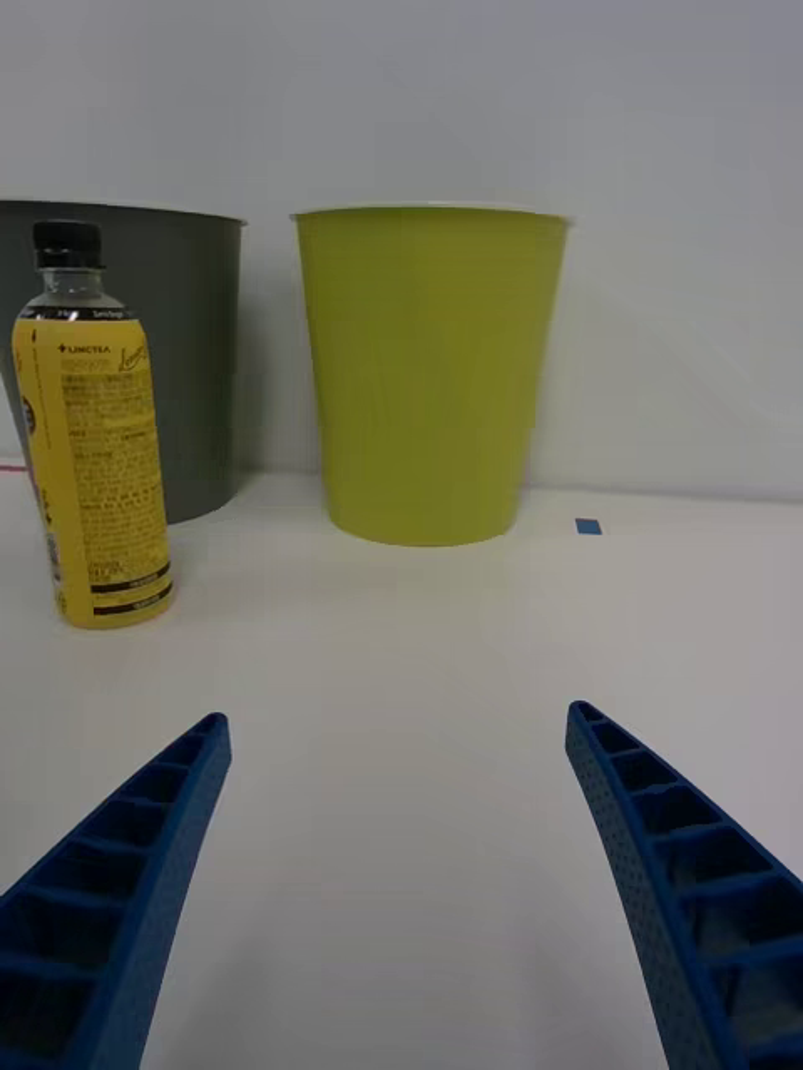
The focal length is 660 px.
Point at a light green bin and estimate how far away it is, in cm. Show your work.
Pixel: (427, 358)
Edges: (431, 206), (431, 544)
Span in pixels = 544 − 206 = 338 px
Real span ≈ 22.8 cm
Distance from the camera = focal length × real span / span in pixels = 660 × 22.8 / 338 = 44.5 cm
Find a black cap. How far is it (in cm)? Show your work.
Pixel: (54, 243)
Edges: (67, 221), (67, 266)
Span in pixels = 266 − 221 = 45 px
Real span ≈ 2.0 cm
Distance from the camera = focal length × real span / span in pixels = 660 × 2.0 / 45 = 29.3 cm
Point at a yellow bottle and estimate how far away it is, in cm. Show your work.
Pixel: (82, 373)
Edges: (60, 220), (122, 623)
Span in pixels = √((122 − 60)² + (623 − 220)²) = 408 px
Real span ≈ 20.4 cm
Distance from the camera = focal length × real span / span in pixels = 660 × 20.4 / 408 = 33.0 cm
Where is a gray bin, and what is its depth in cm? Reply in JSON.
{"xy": [184, 285], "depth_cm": 45.7}
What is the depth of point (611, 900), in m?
0.21
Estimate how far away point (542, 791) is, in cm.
25.8
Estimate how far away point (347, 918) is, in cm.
20.3
